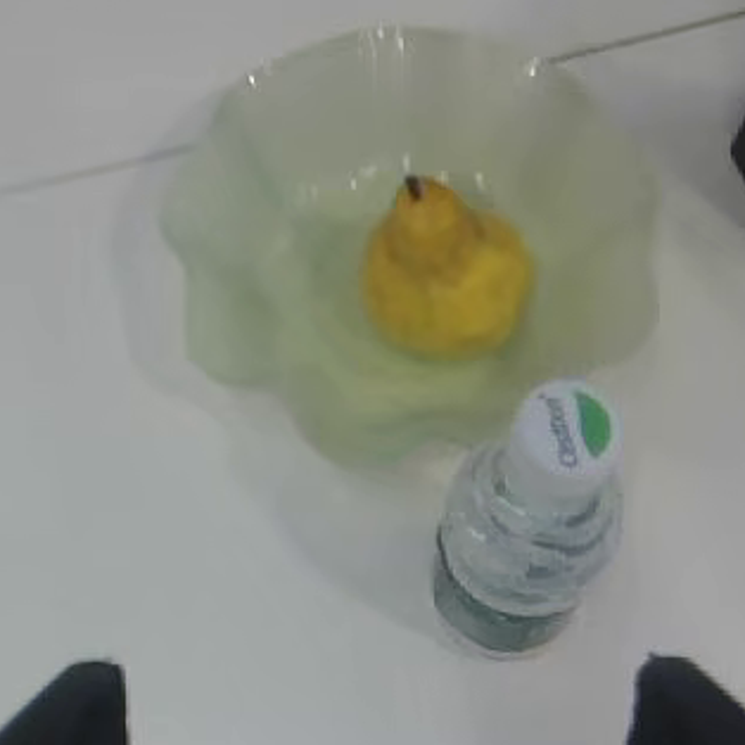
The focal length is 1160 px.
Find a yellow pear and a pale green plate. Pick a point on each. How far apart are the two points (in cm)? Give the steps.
Yellow pear: pixel (449, 266), depth: about 48.8 cm
Pale green plate: pixel (288, 183), depth: about 55.5 cm
Difference in the image plane: about 8.7 cm
Depth difference = 55.5 - 48.8 = 6.7 cm
Straight-line distance = sqrt(difference in the image plane^2 + depth difference^2) = sqrt(8.7^2 + 6.7^2) = 11.0 cm
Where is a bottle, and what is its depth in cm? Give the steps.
Pixel: (530, 527)
Edge pixels: (460, 468), (604, 565)
Size in pixels = sqrt((604 - 460)^2 + (565 - 468)^2) = 174 px
Actual size: about 5.8 cm
Distance from the camera = focal length * actual size / size in pixels = 1160 * 5.8 / 174 = 38.7 cm
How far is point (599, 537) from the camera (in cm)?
37.8
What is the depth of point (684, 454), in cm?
52.8
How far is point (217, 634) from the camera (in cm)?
49.3
